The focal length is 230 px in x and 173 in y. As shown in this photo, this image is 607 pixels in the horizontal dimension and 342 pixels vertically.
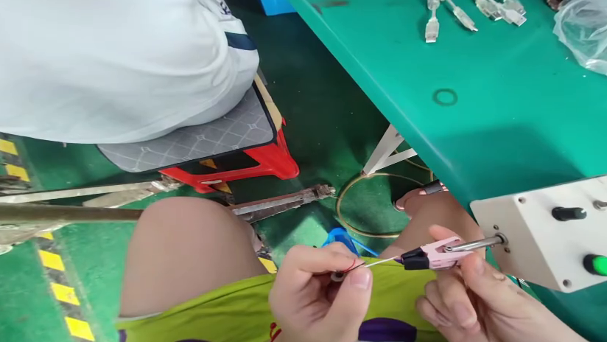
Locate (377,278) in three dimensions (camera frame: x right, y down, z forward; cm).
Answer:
(12.8, 25.4, 37.9)

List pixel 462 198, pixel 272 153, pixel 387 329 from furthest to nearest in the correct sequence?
1. pixel 272 153
2. pixel 387 329
3. pixel 462 198

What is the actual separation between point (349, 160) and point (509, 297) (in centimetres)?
95.2

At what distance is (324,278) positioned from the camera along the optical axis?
18.0 centimetres

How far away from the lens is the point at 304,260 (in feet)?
0.501

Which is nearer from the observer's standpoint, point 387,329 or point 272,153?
point 387,329

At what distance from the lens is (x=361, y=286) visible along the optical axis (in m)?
0.145

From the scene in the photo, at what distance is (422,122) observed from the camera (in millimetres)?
231

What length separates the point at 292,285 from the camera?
15.4 cm

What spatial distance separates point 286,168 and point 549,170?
855 millimetres

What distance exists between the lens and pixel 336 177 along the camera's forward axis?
40.78 inches

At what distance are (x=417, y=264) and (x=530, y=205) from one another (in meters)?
0.104

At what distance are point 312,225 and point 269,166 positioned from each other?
0.367 metres

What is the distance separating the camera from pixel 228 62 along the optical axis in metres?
0.450

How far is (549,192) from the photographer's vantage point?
5.17 inches

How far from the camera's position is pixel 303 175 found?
111.3 cm

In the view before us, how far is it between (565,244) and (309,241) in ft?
2.993

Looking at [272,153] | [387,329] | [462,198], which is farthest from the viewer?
[272,153]

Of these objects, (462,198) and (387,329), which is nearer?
(462,198)

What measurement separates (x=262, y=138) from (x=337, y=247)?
1.468ft

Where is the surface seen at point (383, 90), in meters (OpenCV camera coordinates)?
(0.090, -0.122, 0.252)

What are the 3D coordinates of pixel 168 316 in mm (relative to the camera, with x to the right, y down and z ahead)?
(-146, 219, 307)
